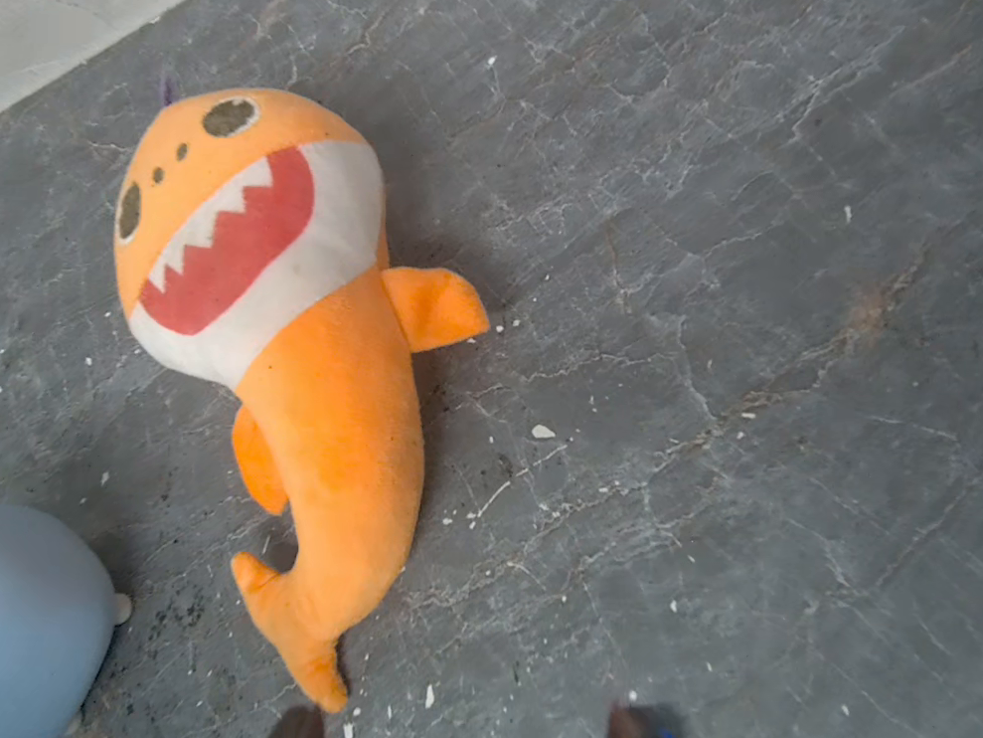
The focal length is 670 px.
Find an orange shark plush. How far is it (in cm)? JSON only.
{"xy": [262, 296], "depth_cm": 23.4}
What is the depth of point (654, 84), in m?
0.289
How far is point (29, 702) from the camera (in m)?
0.260
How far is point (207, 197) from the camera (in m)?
0.241
